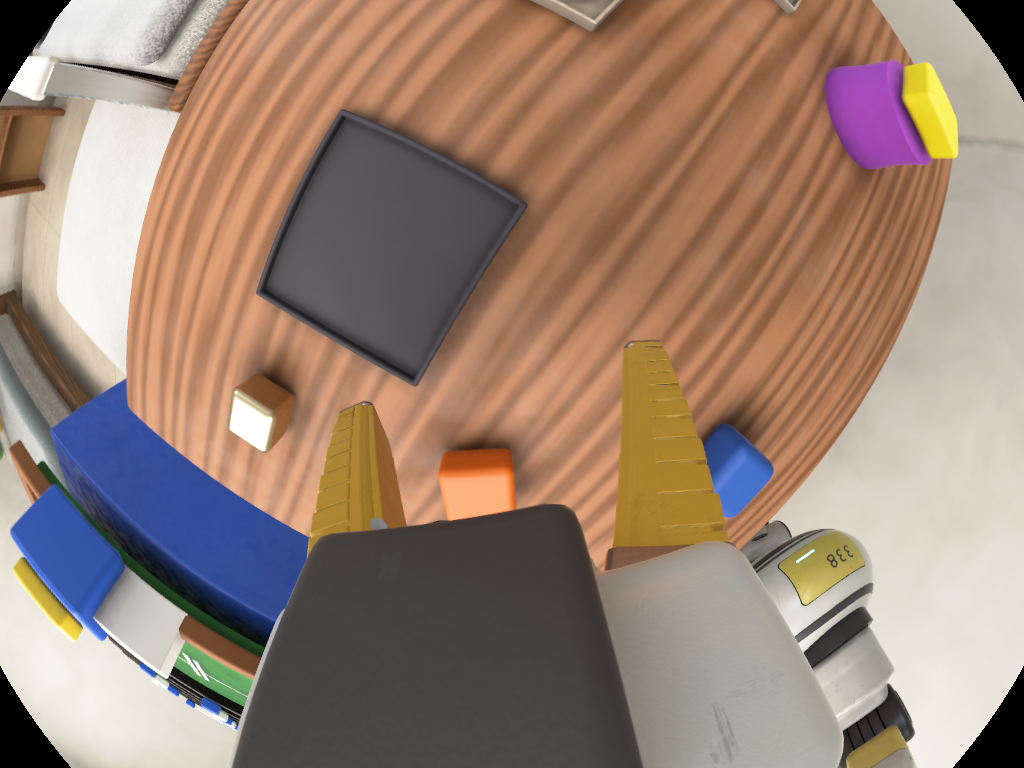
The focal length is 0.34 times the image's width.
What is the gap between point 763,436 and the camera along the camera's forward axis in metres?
0.258

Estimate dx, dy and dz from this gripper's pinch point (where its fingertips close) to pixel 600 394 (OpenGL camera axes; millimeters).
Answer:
(65, -1, -63)

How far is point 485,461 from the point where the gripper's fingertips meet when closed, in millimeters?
74

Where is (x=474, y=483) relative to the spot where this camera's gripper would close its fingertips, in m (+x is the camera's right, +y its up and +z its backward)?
(-0.018, -0.058, -0.051)

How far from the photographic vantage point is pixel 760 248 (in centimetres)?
19.3

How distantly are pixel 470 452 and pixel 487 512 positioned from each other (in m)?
0.043

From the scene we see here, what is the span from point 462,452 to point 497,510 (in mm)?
47

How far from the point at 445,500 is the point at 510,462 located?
0.169 feet

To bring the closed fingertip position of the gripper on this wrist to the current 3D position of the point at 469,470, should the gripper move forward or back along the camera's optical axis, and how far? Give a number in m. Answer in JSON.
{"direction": "forward", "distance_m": 0.050}

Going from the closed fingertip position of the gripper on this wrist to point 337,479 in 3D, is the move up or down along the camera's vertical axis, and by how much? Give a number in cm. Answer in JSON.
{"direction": "down", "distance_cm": 2.5}

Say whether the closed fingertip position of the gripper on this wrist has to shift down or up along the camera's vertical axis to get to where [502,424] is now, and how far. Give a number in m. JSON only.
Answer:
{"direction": "down", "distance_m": 0.021}

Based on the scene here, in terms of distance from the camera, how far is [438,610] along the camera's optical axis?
24 millimetres

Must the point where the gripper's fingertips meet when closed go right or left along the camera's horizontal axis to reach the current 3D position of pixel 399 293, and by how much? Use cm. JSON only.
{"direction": "left", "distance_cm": 6.0}

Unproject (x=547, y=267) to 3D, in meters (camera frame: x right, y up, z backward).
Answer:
(0.021, 0.068, -0.197)

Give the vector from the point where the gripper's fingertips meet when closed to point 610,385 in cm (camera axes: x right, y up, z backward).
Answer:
(7.2, 0.5, -6.1)

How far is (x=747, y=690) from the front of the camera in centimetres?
2.3

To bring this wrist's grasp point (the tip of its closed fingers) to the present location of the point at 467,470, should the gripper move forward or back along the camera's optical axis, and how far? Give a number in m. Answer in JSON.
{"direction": "forward", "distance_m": 0.050}

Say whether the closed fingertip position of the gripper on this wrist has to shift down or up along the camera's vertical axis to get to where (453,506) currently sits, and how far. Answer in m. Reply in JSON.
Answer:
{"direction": "down", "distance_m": 0.077}

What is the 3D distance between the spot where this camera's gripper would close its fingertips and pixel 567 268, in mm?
88

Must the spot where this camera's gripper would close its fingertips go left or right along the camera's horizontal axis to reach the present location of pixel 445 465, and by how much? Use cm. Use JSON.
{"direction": "left", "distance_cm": 3.8}
